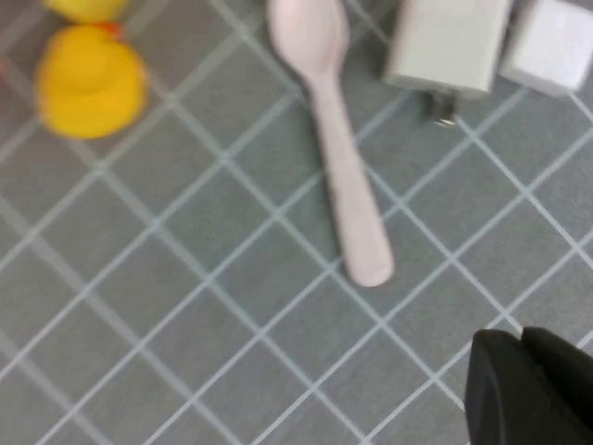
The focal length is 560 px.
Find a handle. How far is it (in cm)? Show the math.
Pixel: (361, 231)
Edges: (323, 81), (375, 285)
Span in the image = √((375 - 323)² + (285 - 81)²) = 211 px
True span ≈ 10.8 cm
Distance from the camera = focal length · true span / span in the image = 560 · 10.8 / 211 = 28.7 cm
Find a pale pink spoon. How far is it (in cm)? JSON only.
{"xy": [308, 28], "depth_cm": 28.1}
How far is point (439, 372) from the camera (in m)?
0.297
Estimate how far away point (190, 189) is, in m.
0.298
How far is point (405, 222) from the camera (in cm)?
29.0
